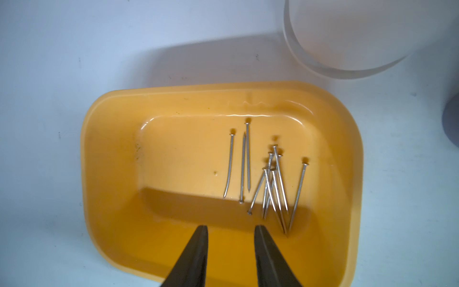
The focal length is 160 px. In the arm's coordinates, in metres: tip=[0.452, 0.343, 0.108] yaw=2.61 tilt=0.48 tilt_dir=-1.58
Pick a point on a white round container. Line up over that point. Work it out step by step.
White round container: pixel (347, 37)
Spot straight below the gripper: (251, 185)
Offset right in the image ~ 0.088 m
Offset up in the image ~ 0.138 m
Image right, in the arm's axes = (cos(yaw), sin(yaw)) = (cos(2.61), sin(2.61)) = (-0.862, 0.507)
Image up, in the arm's axes = (-sin(yaw), cos(yaw)) = (-0.507, -0.862)
Move = offset right * image right + offset up * image up = 0.088 * (-0.862, 0.507) + 0.138 * (-0.507, -0.862) = (-0.146, -0.074) m
Target = tip + move = (0.452, 0.343) + (-0.146, -0.074) = (0.306, 0.269) m
Length of the move = sqrt((-0.146)**2 + (-0.074)**2) = 0.164 m
Lined up already (within 0.02 m)? 0.164 >= 0.02, so no
